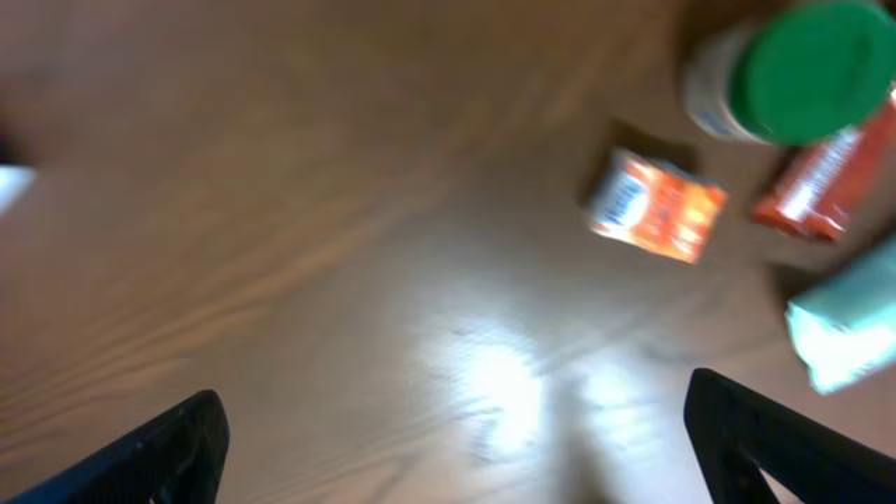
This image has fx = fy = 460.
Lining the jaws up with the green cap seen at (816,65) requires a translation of 172 mm to the right and 63 mm up.
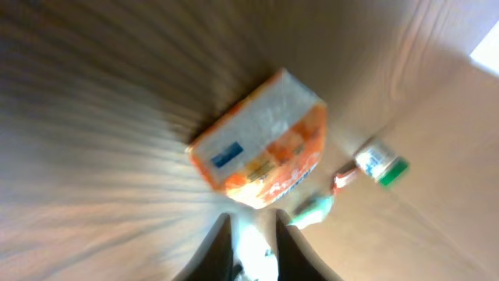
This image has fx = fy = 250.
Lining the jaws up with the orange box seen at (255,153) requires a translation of 3 mm to the right and 27 mm up.
